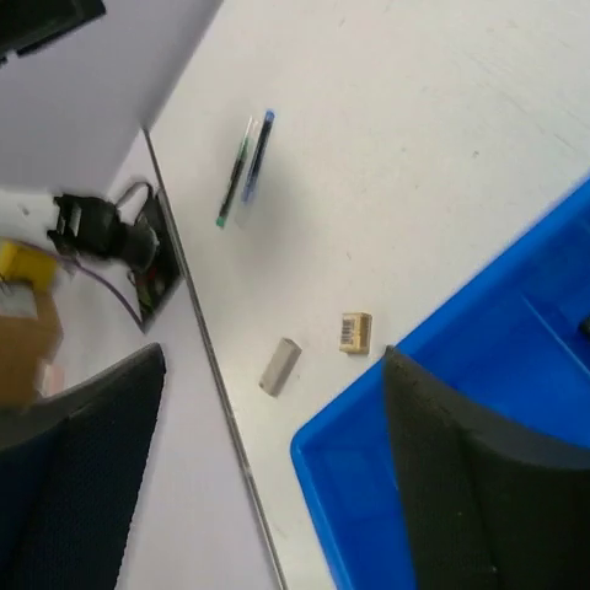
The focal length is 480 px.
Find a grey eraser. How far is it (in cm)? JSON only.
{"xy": [279, 365], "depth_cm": 45.7}
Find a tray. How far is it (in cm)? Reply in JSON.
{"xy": [354, 491], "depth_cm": 31.8}
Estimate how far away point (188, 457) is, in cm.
55.3
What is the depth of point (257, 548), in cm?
44.0
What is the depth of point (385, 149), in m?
0.43
